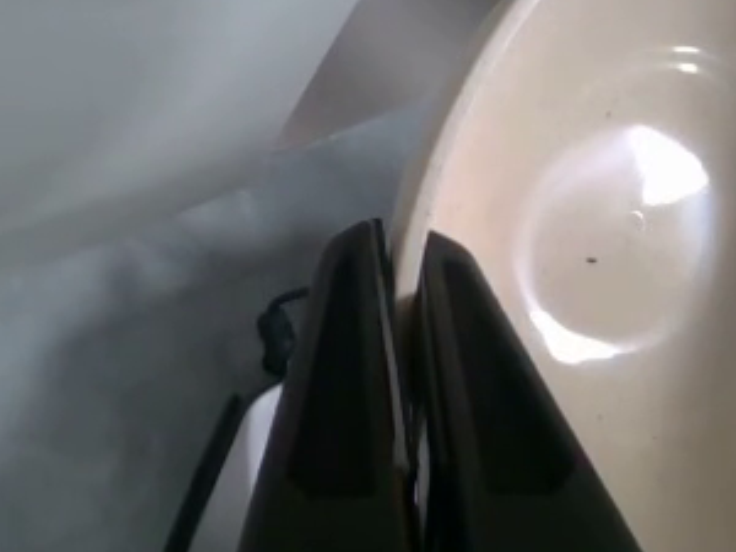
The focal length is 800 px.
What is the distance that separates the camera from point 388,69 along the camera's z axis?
77.5 centimetres

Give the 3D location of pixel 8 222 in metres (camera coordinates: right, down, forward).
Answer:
(-0.223, -0.033, 0.490)

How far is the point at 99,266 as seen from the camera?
0.77 m

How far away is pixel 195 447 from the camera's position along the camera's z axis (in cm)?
78.6

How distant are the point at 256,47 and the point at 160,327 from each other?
0.46 m

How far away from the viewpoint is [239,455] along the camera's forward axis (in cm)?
56.5

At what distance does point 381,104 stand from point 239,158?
0.23 meters

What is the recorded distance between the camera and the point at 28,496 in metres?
0.73

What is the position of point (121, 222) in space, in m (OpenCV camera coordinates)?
(-0.201, -0.044, 0.650)

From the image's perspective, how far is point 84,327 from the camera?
0.76m

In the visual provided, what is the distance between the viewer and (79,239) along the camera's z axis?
64.2cm

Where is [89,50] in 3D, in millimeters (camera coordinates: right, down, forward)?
(-106, -86, 303)

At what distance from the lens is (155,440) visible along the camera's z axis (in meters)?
0.77

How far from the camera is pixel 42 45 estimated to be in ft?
0.92
